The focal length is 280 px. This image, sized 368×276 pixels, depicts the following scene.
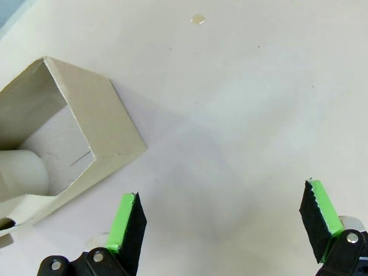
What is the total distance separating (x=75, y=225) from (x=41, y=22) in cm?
24.0

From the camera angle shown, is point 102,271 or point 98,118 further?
point 98,118

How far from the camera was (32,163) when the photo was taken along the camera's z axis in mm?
269

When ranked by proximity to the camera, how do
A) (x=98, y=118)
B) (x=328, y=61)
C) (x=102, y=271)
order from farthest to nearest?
1. (x=328, y=61)
2. (x=98, y=118)
3. (x=102, y=271)

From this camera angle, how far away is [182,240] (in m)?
0.246

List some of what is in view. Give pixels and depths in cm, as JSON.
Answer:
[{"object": "brown cardboard carrier", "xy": [54, 129], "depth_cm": 28.0}, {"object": "small drop", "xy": [199, 18], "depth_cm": 24.5}]

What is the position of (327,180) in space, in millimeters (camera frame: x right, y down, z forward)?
(124, 39, 217)

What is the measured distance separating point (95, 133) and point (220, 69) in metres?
0.124

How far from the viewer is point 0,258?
305 millimetres

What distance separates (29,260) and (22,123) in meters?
0.177

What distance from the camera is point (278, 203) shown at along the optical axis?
227 mm

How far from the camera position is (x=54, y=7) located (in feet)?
0.937

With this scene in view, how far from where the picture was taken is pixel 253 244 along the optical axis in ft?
0.759

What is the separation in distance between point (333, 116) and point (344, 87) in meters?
0.028

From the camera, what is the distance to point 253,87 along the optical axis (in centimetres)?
23.3

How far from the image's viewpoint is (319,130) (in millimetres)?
220

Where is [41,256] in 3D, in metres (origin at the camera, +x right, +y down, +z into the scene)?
(-0.174, 0.144, 0.285)

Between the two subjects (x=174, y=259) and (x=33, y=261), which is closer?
(x=174, y=259)
